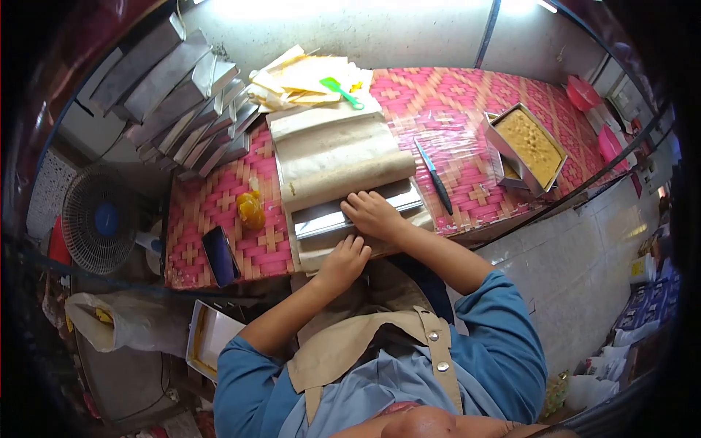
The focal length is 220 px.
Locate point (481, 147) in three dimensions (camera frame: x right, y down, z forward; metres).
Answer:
(0.389, -0.200, 0.536)

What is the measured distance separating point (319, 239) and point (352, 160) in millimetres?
207

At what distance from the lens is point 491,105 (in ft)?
1.933

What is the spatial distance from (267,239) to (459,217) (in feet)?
1.470

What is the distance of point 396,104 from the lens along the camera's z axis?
1.973 ft

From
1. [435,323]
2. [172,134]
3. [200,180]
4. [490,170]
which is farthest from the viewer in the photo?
[200,180]

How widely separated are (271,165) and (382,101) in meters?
0.381

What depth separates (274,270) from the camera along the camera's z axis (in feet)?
1.537

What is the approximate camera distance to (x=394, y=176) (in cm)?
48.0

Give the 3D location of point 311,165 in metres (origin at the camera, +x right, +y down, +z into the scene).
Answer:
(-0.087, -0.127, 0.544)

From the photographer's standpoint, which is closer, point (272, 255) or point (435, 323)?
point (435, 323)

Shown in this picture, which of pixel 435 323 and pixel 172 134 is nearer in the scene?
pixel 435 323

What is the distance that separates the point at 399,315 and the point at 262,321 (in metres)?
0.229

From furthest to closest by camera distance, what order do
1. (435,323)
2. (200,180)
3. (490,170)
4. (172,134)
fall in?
(200,180) > (490,170) > (172,134) > (435,323)

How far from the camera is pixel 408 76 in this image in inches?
25.47

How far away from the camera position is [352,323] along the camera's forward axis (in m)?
0.329

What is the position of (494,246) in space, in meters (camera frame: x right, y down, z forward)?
(0.866, 0.170, 1.089)

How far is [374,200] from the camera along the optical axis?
0.444 m

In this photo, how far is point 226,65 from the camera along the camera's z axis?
1.303ft

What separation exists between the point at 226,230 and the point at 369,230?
35.5 centimetres

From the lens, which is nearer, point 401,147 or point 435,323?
point 435,323

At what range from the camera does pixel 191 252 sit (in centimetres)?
49.9

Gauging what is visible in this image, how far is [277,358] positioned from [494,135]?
2.344 feet
